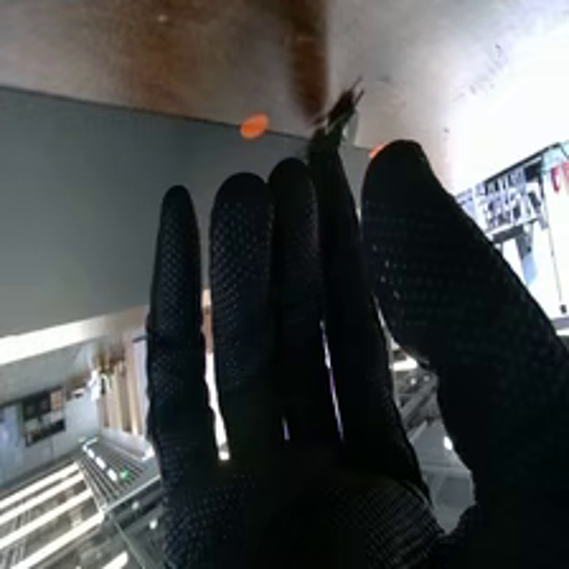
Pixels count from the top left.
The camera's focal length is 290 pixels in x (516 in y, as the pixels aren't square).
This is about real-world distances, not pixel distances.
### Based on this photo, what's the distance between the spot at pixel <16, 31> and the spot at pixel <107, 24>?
2.1 centimeters

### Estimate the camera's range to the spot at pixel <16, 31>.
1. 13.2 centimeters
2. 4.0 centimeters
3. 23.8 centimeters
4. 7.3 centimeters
4

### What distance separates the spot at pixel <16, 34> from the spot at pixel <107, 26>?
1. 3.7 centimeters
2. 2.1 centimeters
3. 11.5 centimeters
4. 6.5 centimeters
2

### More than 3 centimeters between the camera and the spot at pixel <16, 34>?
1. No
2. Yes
2

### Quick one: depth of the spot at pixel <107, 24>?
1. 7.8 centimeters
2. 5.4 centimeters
1

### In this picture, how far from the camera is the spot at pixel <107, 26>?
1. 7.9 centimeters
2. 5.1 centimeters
1

